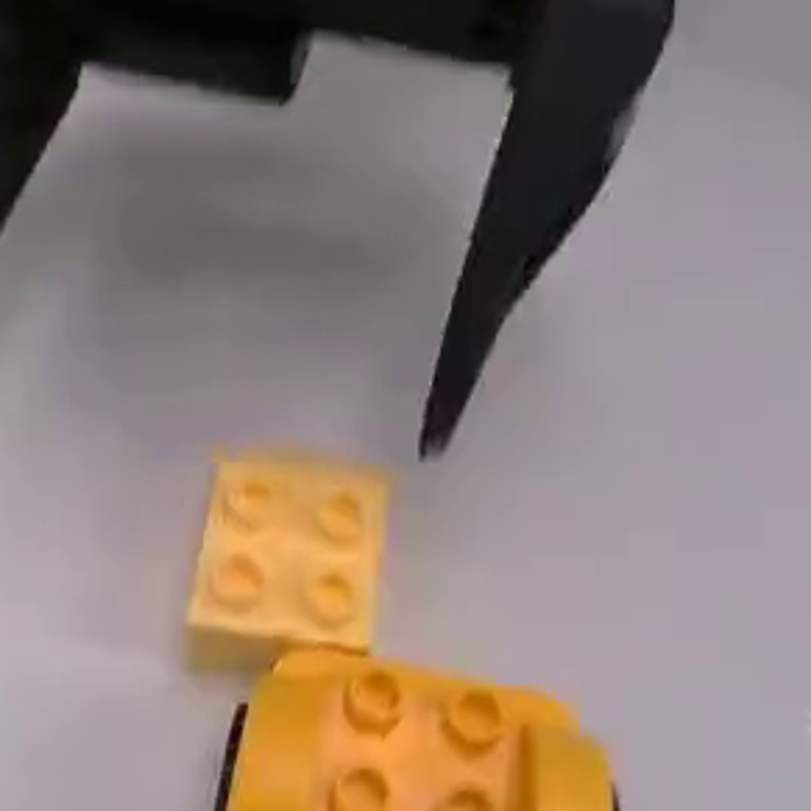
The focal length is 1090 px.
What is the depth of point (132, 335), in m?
0.247
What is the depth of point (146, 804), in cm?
18.4
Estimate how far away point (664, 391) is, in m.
0.250
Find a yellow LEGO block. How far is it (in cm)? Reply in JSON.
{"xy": [294, 528], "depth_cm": 19.7}
